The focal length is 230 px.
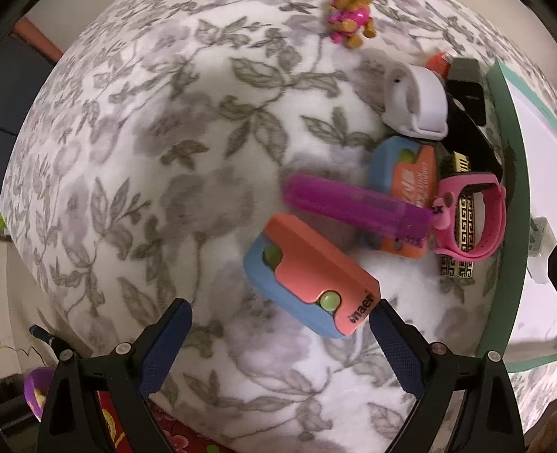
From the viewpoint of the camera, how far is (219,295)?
4.69 inches

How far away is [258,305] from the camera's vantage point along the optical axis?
117mm

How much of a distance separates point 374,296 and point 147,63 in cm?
25.5

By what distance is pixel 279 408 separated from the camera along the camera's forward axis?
0.108 m

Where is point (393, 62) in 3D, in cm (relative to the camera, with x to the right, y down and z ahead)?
(8.6, -12.6, 12.2)

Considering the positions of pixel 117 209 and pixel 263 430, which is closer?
pixel 263 430

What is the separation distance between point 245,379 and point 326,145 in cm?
14.5

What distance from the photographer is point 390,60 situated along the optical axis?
123mm

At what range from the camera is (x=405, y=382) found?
6.1cm

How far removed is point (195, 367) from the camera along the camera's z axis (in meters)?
0.115

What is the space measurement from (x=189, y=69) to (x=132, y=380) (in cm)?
19.7

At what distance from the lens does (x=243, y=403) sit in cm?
11.0

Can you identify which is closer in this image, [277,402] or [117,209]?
[277,402]

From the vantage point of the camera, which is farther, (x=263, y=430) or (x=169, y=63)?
(x=169, y=63)

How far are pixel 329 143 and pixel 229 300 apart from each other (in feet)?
0.344

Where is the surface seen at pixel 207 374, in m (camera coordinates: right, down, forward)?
(-0.044, 0.091, 0.114)

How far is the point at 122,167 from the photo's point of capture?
0.445ft

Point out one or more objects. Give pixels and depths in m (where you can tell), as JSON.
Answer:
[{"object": "floral cloth", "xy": [139, 139], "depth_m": 0.136}, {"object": "coral-and-blue case", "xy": [310, 276]}, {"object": "purple comb", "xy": [358, 206], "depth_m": 0.093}]
